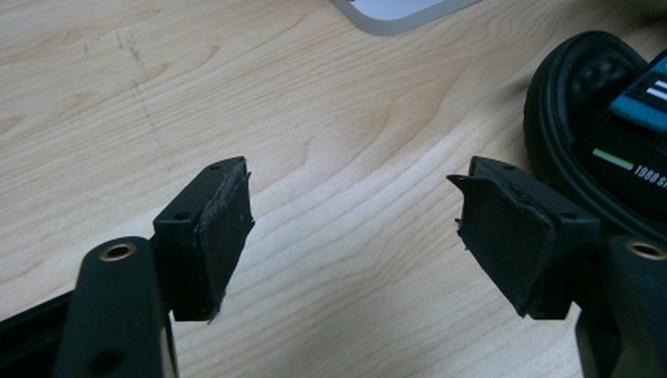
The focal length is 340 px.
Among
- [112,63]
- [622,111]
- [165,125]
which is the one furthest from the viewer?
[112,63]

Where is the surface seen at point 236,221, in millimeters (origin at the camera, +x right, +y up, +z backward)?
(-27, -9, -96)

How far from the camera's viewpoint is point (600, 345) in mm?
63

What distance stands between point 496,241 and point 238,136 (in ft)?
0.460

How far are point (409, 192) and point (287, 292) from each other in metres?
0.074

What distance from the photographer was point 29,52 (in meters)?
0.216

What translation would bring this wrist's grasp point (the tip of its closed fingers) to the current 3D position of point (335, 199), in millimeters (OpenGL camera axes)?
(-4, -9, -58)

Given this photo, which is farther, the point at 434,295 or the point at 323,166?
the point at 323,166

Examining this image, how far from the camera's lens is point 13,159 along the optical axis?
0.578ft

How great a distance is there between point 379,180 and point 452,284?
0.192 ft

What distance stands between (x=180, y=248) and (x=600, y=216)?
157 millimetres

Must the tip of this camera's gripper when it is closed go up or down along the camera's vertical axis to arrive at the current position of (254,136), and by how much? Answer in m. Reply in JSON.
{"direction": "up", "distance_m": 0.024}

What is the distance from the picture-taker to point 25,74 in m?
0.207

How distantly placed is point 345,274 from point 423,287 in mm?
34

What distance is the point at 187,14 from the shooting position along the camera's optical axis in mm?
235

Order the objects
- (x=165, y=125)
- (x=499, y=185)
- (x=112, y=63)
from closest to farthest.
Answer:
(x=499, y=185) < (x=165, y=125) < (x=112, y=63)

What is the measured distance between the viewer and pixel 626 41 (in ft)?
0.734

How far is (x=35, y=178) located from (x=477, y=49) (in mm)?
262

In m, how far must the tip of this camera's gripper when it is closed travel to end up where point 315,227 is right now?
0.057

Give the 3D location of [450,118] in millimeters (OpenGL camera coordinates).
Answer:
(65, 39, -190)

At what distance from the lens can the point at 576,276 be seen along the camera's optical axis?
0.073m

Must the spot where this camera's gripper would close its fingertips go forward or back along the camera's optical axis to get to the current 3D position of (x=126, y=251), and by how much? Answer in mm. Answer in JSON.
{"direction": "back", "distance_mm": 35}

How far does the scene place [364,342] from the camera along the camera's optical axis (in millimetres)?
134

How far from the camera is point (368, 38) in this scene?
0.223 meters

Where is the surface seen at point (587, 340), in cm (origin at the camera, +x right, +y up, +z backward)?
(5.0, -3.0, -6.6)

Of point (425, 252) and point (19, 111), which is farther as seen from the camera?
point (19, 111)
